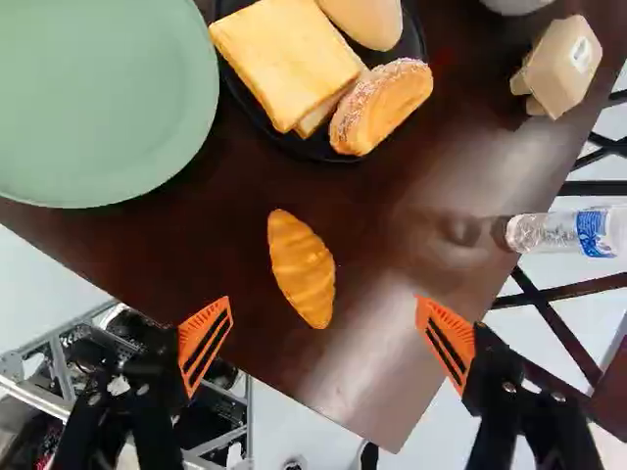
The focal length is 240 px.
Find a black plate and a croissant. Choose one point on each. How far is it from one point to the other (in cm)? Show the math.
Black plate: pixel (283, 139), depth ≈ 26.1 cm
Croissant: pixel (302, 269), depth ≈ 24.2 cm
Offset in the image plane ≈ 14.5 cm
Depth offset = 26.1 - 24.2 = 1.9 cm
Straight-line distance = √(offset in the image plane² + depth offset²) = √(14.5² + 1.9²) = 14.6 cm
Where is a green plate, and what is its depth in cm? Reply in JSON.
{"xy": [98, 98], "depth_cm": 21.6}
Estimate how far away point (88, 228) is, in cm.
22.6
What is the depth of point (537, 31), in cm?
37.2
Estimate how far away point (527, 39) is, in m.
0.367
